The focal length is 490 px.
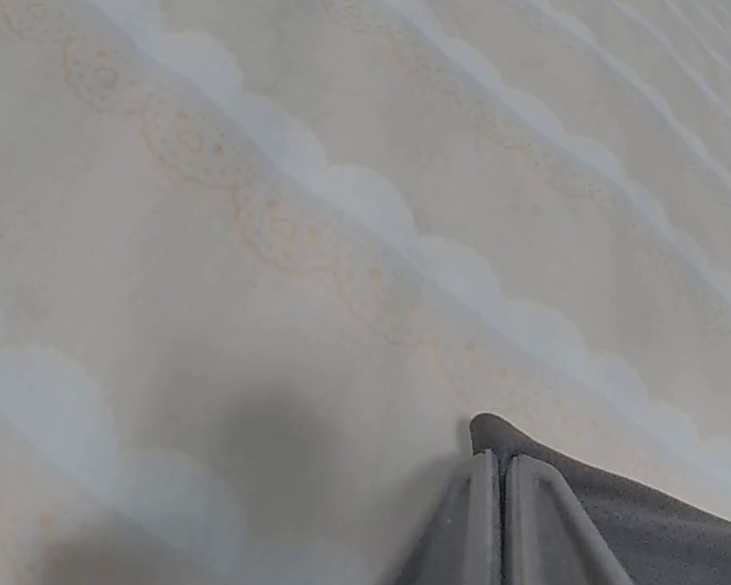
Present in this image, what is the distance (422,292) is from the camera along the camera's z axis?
11.7cm

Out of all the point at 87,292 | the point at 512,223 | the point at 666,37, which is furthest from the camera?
the point at 666,37

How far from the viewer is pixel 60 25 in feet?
0.344

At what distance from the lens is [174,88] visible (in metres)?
0.112

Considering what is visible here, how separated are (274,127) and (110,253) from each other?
0.049 m

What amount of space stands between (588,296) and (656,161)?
0.296 ft

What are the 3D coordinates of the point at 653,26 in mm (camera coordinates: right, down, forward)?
(173, -164, 237)

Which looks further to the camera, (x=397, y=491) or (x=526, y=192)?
(x=526, y=192)

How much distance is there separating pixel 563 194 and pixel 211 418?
12.1 cm

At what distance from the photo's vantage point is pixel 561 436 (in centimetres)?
11.6

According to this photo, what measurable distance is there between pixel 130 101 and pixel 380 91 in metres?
0.067

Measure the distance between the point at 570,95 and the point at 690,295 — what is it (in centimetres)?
9.2

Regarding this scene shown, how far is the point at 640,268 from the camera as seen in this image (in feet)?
0.490

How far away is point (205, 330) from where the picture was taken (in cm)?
9.8

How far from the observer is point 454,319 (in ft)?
0.387

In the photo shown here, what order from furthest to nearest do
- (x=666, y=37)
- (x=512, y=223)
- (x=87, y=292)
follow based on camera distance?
(x=666, y=37), (x=512, y=223), (x=87, y=292)

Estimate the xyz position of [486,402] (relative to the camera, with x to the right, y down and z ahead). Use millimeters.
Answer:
(27, 26, 113)

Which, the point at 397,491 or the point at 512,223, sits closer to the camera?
the point at 397,491

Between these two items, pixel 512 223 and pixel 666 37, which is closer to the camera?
pixel 512 223

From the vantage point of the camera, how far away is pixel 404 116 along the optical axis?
0.135 meters

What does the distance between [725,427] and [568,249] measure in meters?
0.087

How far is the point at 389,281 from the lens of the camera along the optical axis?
11.5cm

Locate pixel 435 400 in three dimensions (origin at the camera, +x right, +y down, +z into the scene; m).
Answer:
(0.015, 0.024, 0.109)
